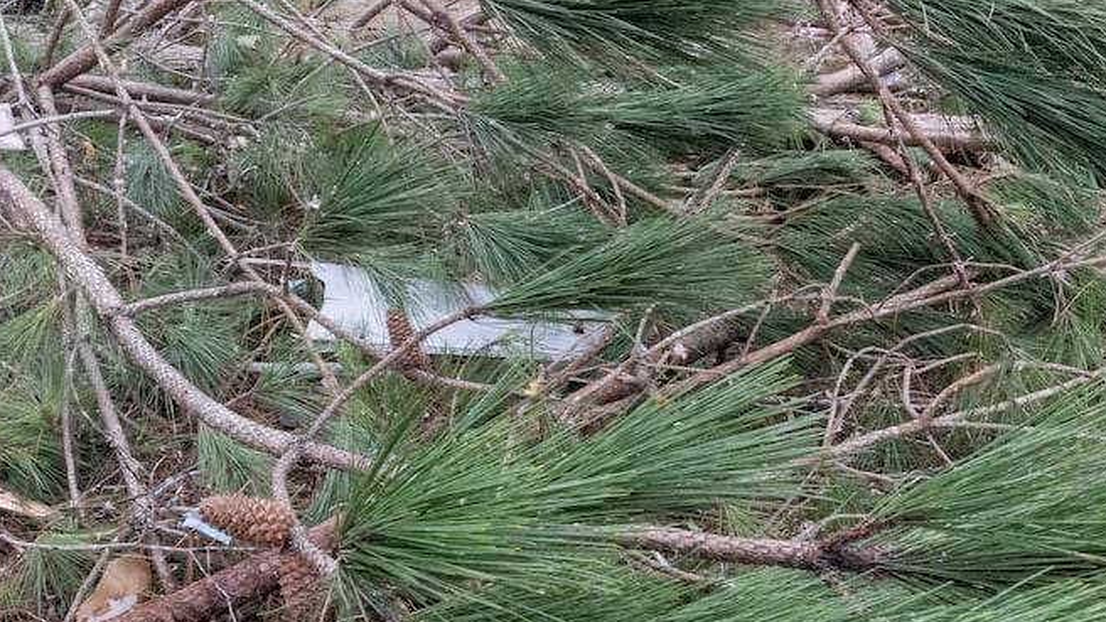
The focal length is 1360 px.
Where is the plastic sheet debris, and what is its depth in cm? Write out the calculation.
Position in the image: (435, 305)
Opposite edges: (322, 299), (592, 341)
Apparent span = √((592 − 322)² + (341 − 299)²) = 273 px
Actual span ≈ 75.0 cm
Depth = focal length × actual span ÷ apparent span = 1360 × 75.0 ÷ 273 = 373.6 cm
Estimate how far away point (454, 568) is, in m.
1.872
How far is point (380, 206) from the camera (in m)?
3.789
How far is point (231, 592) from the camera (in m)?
3.836
